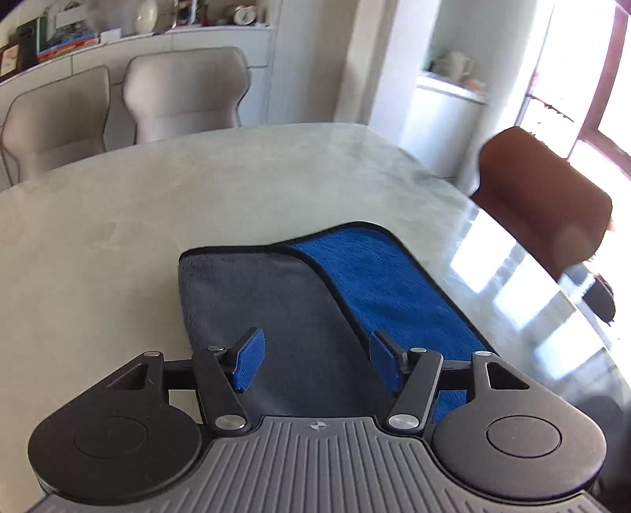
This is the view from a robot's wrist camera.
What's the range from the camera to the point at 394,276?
~29.1 centimeters
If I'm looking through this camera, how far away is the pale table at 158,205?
~32.1 centimeters
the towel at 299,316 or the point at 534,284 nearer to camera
The towel at 299,316
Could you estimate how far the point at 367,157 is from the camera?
~50.1 centimeters
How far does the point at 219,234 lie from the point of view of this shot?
~30.1 centimeters
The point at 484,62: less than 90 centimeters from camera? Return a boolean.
False
